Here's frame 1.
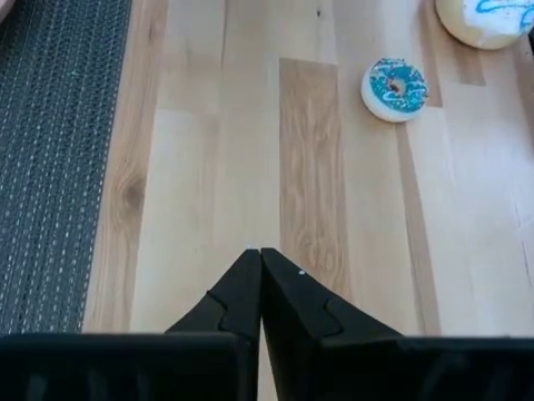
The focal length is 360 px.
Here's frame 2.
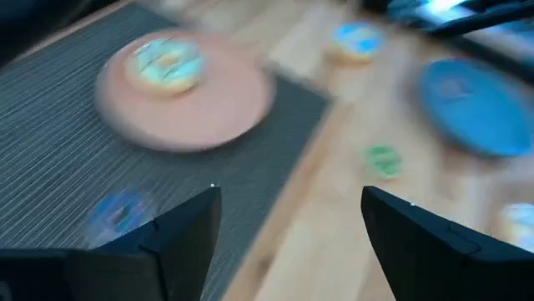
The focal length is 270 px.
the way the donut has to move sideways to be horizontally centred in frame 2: right.
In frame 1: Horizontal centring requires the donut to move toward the left.
